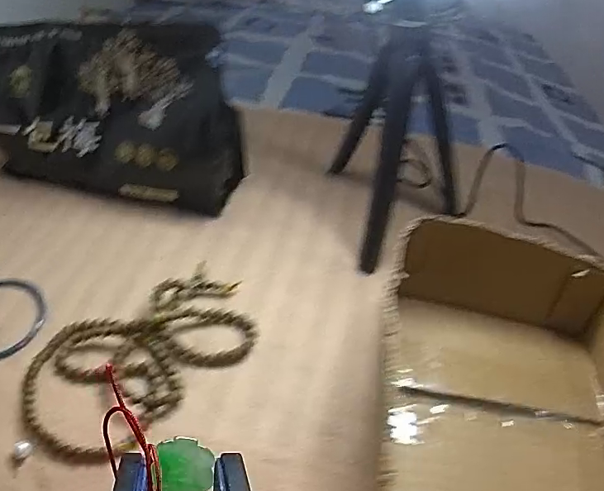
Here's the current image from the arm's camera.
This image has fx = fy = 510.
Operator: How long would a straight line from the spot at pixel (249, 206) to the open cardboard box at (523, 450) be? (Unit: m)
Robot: Straight-line distance, the spot at pixel (249, 206) to the open cardboard box at (523, 450): 0.274 m.
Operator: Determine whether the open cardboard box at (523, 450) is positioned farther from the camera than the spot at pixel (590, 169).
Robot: no
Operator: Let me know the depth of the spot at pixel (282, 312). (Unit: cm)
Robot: The depth of the spot at pixel (282, 312) is 32.5 cm.
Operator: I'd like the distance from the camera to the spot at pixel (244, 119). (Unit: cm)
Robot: The estimated depth of the spot at pixel (244, 119) from the camera is 53.7 cm.
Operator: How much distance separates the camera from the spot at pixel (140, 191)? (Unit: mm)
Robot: Along the camera's viewing axis, the spot at pixel (140, 191) is 394 mm out.
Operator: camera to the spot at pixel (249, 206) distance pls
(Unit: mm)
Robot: The z-distance from the camera to the spot at pixel (249, 206) is 414 mm.
